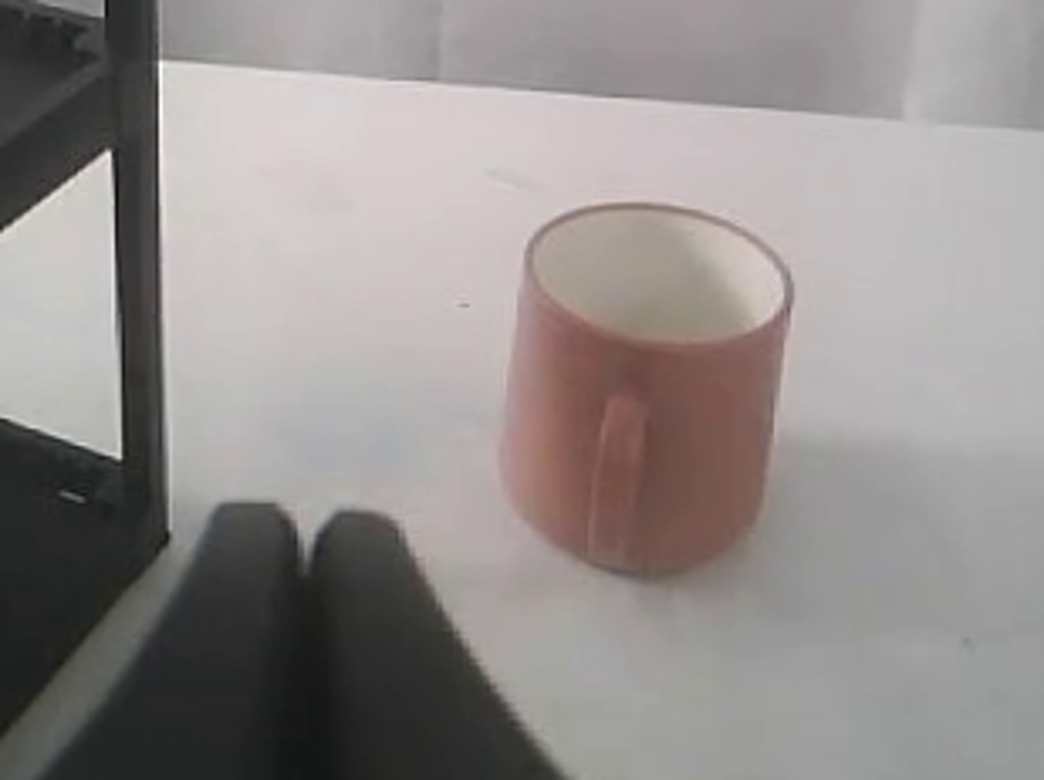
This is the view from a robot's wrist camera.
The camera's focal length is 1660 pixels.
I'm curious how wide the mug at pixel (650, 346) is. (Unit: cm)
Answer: Approximately 7.9cm
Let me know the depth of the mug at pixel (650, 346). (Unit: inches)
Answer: Approximately 18.7in
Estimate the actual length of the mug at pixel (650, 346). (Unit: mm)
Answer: Approximately 118mm
